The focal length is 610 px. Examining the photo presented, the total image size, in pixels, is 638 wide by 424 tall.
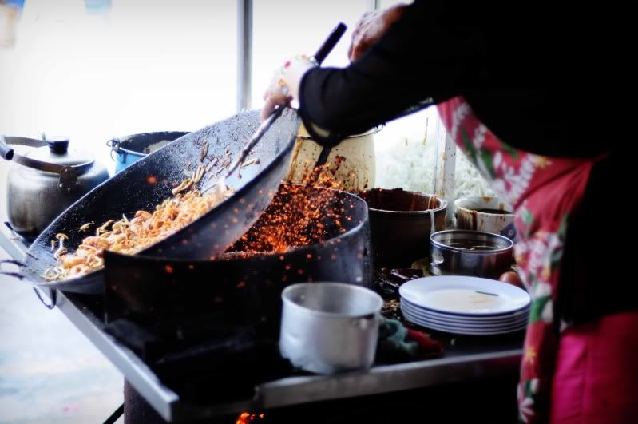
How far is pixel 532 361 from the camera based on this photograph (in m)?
1.57

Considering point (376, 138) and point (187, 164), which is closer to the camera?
point (187, 164)

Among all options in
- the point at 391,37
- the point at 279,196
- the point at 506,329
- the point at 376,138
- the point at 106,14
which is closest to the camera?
the point at 391,37

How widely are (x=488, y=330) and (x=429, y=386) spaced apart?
0.25 meters

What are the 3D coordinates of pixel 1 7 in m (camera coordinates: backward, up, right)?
(-7.30, 2.46, -3.83)

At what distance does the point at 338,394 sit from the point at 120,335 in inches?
23.7

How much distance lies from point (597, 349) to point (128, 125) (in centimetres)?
687

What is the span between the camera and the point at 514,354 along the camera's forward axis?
1.83 meters

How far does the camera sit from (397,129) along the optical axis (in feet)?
17.3

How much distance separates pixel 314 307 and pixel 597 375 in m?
0.73

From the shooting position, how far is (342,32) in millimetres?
1961

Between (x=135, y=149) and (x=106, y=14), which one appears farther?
(x=106, y=14)

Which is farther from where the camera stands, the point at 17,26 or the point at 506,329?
the point at 17,26

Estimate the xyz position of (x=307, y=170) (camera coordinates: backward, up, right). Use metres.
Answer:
(-2.98, 0.20, -0.06)

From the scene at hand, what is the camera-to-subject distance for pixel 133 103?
7.43 meters

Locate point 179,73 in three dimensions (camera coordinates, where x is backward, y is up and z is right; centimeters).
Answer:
(-695, 158, -160)

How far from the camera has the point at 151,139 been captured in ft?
11.5

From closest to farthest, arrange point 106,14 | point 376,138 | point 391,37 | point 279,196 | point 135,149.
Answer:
1. point 391,37
2. point 279,196
3. point 135,149
4. point 376,138
5. point 106,14

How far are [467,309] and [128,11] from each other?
257 inches

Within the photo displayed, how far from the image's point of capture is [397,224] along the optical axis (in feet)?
8.82

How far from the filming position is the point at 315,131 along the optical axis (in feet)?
5.24

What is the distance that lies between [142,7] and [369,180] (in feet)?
16.7

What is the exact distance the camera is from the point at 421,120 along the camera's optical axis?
12.9 feet
